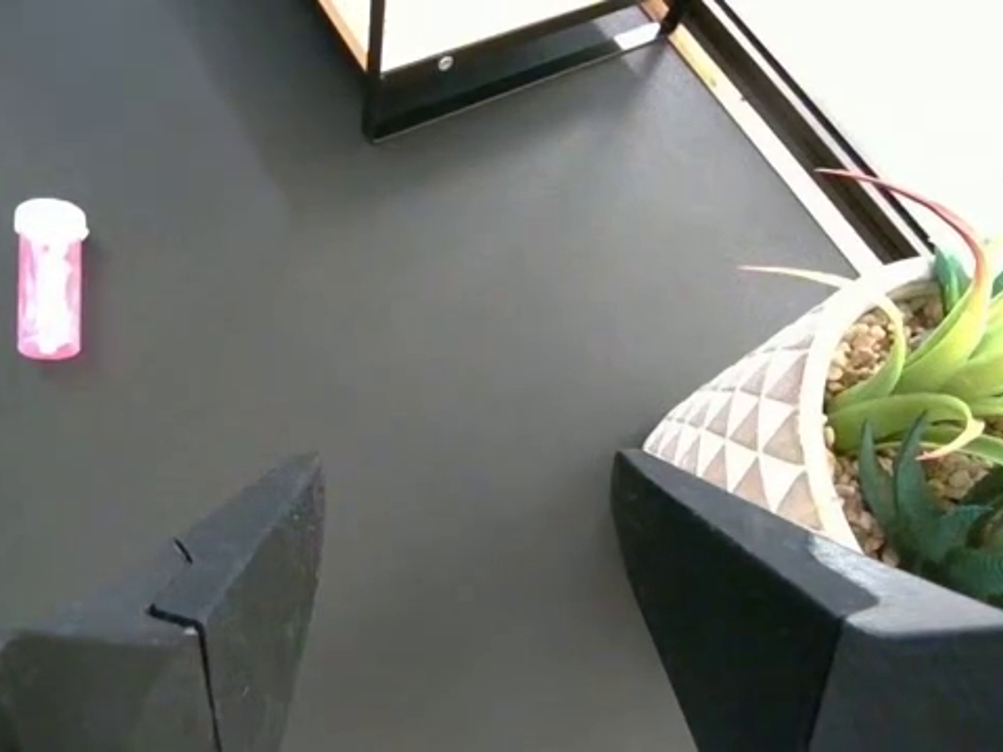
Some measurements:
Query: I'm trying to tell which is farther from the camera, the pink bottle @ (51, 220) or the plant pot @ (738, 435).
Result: the pink bottle
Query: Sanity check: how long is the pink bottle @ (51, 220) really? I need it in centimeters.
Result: 6.8 cm
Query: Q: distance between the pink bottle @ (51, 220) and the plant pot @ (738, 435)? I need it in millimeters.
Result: 271 mm
